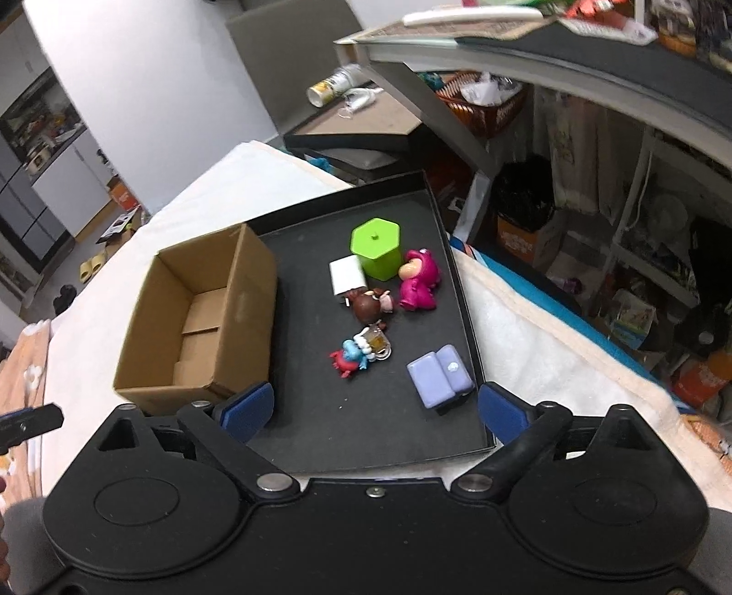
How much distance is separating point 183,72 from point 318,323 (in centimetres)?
164.6

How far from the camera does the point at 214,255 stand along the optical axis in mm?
411

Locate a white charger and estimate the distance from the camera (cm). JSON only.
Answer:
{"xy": [347, 275], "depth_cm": 39.5}

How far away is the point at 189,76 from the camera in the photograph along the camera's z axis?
3.997ft

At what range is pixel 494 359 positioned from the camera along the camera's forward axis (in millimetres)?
315

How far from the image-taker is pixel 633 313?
1.699 feet

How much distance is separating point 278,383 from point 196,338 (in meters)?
0.155

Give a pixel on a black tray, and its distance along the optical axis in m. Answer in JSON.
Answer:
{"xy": [366, 430], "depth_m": 0.315}

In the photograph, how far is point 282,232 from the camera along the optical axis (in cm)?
50.1

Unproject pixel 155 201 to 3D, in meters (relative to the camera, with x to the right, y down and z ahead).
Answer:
(-1.162, -0.532, 1.466)

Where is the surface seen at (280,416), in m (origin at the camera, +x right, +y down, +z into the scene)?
(-0.103, 0.123, 0.343)

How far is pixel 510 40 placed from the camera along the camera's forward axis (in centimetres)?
22.6

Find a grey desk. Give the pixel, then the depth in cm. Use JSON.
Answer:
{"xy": [526, 60], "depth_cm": 21.0}

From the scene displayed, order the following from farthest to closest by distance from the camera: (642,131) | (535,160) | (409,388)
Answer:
(535,160) > (642,131) > (409,388)

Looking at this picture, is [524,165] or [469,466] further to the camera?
[524,165]

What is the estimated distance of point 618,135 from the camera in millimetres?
425

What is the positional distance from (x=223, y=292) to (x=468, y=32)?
1.485ft

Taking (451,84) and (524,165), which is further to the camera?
(524,165)

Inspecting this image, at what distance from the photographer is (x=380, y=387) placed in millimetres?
336

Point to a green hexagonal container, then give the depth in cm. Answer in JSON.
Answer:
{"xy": [376, 247], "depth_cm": 36.8}

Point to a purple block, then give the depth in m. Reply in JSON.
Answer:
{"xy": [440, 375], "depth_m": 0.284}

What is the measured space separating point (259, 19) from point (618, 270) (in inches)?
46.63
